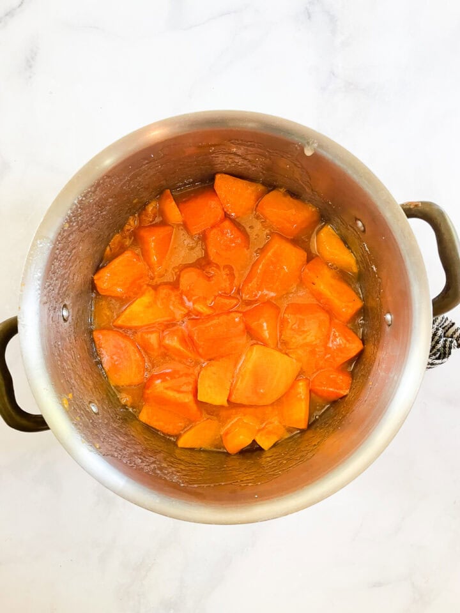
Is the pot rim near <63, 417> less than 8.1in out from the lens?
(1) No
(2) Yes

1

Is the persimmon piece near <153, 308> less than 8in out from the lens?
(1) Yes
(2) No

2

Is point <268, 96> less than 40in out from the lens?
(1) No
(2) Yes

2

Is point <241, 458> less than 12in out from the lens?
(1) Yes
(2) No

2

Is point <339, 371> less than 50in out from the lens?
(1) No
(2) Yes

2

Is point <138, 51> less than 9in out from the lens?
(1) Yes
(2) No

2

